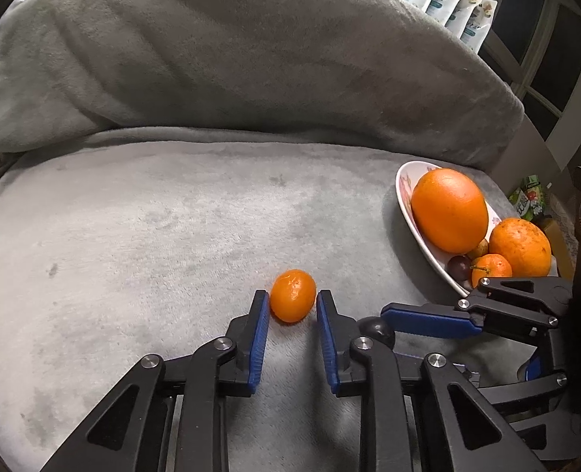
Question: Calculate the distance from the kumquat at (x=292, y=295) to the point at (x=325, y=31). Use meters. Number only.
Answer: 0.203

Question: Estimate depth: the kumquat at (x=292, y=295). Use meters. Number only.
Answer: 0.117

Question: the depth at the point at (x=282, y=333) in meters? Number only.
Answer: 0.123

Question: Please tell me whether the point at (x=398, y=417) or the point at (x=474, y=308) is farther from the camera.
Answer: point at (x=474, y=308)

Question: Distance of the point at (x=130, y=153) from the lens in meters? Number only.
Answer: 0.176

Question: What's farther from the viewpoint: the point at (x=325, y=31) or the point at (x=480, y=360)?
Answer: point at (x=325, y=31)

